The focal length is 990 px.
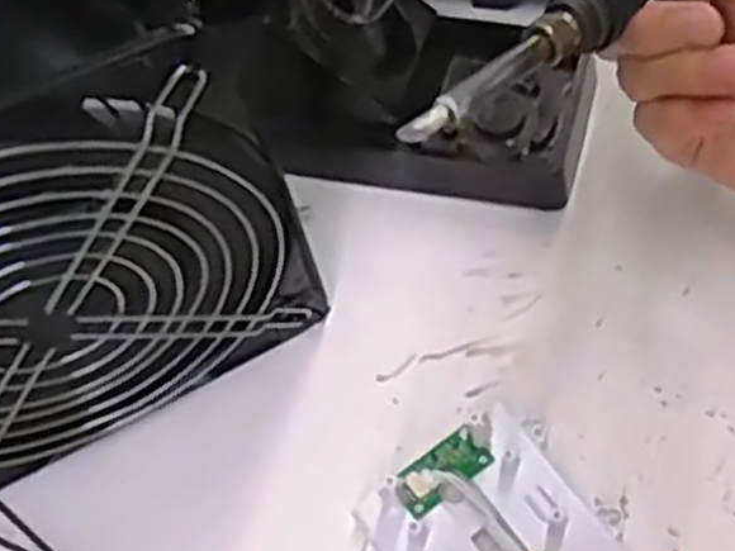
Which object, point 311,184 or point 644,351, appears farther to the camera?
point 311,184

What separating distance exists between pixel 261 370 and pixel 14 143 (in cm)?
14.3

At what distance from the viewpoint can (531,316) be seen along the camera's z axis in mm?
353

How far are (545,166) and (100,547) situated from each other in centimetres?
20.1

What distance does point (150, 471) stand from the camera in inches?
13.93

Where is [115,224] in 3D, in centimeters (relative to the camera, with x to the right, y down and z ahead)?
(-6.4, -1.3, 27.7)

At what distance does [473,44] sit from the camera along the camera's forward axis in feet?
1.331

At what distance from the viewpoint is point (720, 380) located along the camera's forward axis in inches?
12.91

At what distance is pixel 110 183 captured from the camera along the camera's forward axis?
0.264 m

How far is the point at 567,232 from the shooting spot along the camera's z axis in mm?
366

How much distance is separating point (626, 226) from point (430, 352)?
8.7cm

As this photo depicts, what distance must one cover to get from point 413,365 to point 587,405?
63 mm

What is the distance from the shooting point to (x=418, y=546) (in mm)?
309

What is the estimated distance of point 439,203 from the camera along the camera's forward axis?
38.7 centimetres

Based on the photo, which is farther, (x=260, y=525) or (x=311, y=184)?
(x=311, y=184)

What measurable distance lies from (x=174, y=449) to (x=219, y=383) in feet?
0.088

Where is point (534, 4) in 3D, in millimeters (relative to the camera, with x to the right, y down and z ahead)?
(72, -117, 422)

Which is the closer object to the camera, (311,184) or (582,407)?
(582,407)

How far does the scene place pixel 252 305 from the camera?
33.7 centimetres

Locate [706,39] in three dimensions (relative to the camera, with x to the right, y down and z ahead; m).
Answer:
(0.096, -0.067, 0.269)

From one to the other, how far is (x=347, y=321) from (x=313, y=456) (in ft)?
0.168
